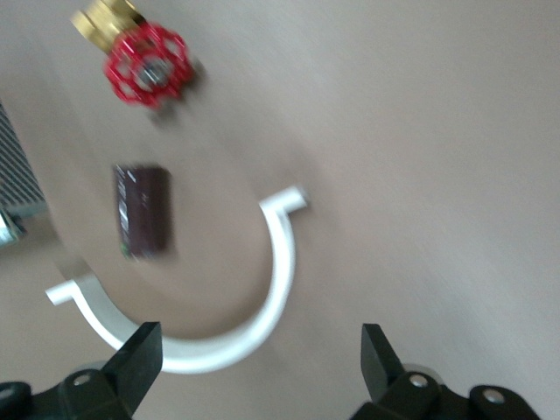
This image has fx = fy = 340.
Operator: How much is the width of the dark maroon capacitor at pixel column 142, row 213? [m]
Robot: About 0.035 m.
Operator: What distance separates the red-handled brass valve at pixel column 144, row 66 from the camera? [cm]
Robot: Roughly 19.1 cm from the viewpoint.
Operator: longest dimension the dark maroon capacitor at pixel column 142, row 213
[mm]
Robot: Roughly 61 mm at its longest.
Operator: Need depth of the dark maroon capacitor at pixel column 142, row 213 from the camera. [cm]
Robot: 22.3 cm, roughly.
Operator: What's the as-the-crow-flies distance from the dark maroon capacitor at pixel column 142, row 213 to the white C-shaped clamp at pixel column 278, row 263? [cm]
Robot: Close to 9.6 cm.
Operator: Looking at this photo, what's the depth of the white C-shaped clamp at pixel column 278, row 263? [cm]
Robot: Depth: 21.3 cm.
